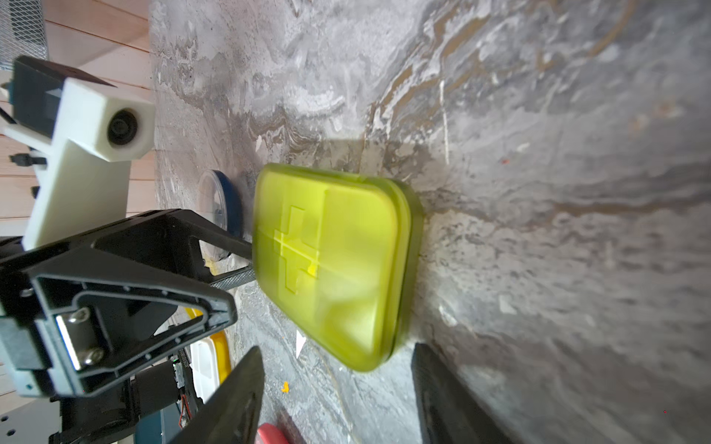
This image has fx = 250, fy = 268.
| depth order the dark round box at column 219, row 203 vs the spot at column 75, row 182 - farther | The dark round box at column 219, row 203 |
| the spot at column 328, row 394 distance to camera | 143mm |
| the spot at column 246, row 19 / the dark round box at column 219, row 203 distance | 131mm |
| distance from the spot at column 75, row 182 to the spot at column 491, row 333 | 198mm |
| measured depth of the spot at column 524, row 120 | 69mm |
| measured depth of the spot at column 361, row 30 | 108mm |
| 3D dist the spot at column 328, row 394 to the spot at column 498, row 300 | 112mm |
